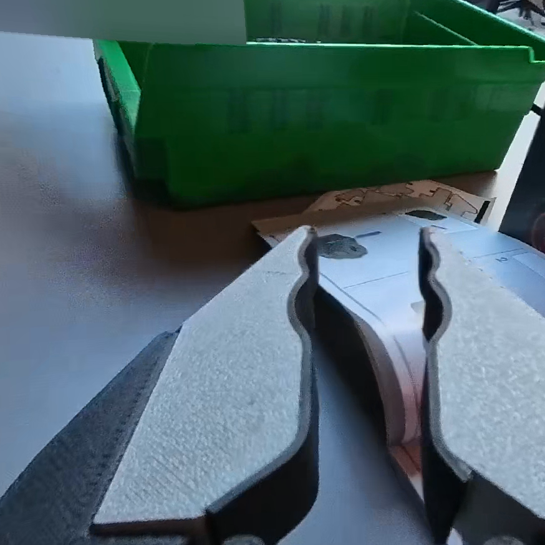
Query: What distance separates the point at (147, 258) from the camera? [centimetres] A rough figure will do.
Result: approx. 29 cm
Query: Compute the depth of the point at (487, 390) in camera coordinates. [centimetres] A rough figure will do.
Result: approx. 8 cm
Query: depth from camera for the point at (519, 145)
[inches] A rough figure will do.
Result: approx. 17 in
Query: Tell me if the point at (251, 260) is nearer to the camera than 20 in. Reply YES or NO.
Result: YES
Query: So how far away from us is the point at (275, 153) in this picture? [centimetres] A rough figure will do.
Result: approx. 32 cm
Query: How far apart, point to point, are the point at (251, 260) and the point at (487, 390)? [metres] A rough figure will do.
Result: approx. 0.22 m
